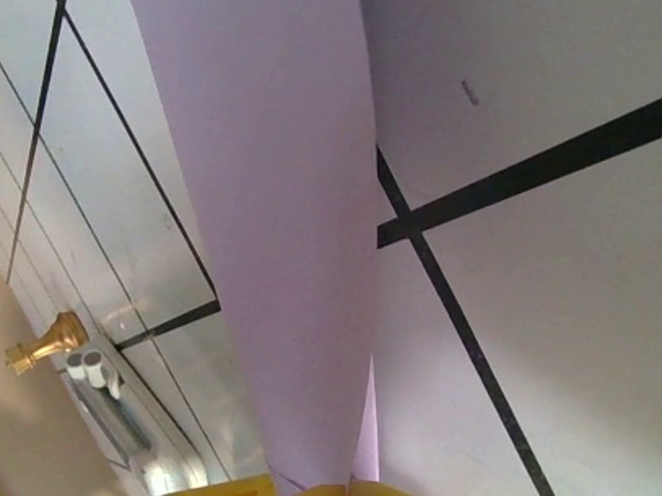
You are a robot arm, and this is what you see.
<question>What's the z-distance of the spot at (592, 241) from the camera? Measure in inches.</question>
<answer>3.3 in.</answer>
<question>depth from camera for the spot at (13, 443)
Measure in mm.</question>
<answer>651 mm.</answer>
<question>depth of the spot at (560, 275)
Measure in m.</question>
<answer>0.089 m.</answer>
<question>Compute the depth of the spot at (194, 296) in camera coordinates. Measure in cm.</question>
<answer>21.3 cm.</answer>
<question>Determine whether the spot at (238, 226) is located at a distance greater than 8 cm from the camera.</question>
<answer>Yes.</answer>
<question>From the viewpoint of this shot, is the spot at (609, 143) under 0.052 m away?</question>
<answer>No.</answer>
